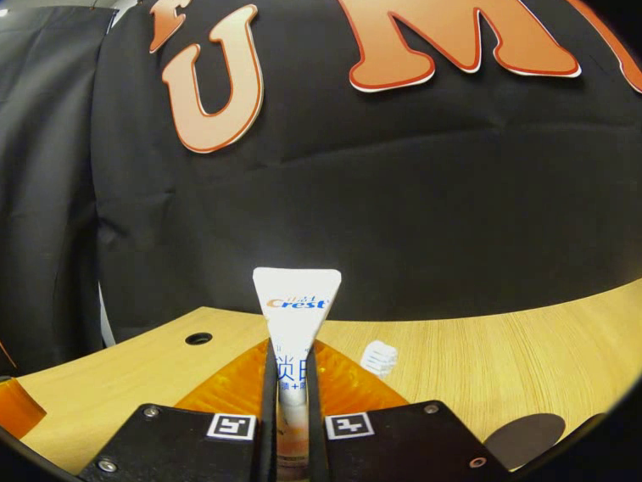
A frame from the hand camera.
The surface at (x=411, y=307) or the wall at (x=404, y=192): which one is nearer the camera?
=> wall at (x=404, y=192)
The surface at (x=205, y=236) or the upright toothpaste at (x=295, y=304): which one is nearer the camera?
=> upright toothpaste at (x=295, y=304)
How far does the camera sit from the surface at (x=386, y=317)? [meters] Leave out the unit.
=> 0.45
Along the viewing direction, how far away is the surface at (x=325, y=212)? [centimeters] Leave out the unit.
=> 42
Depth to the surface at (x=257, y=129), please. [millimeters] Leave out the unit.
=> 412
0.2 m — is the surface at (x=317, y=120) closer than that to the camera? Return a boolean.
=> False
